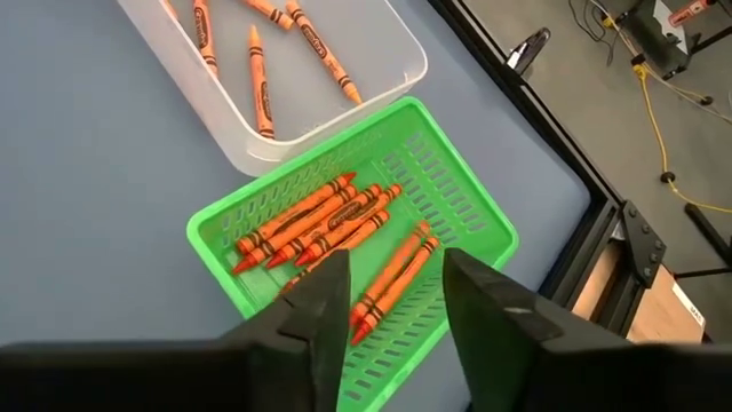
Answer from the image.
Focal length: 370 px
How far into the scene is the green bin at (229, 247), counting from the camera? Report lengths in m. About 0.203m.
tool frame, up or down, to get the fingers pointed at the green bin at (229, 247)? Down.
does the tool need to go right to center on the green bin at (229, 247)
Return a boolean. False
